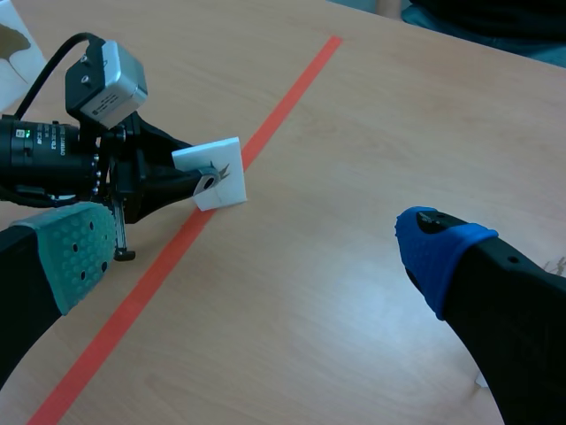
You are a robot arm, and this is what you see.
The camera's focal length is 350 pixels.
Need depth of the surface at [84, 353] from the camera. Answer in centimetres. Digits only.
28.9
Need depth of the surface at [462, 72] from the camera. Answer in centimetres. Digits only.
50.7
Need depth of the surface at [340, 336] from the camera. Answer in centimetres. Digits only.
30.4
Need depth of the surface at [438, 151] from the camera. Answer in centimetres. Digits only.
42.2
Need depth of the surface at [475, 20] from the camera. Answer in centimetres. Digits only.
68.8
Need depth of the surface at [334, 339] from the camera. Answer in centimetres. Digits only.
30.2
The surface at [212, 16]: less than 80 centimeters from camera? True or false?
True
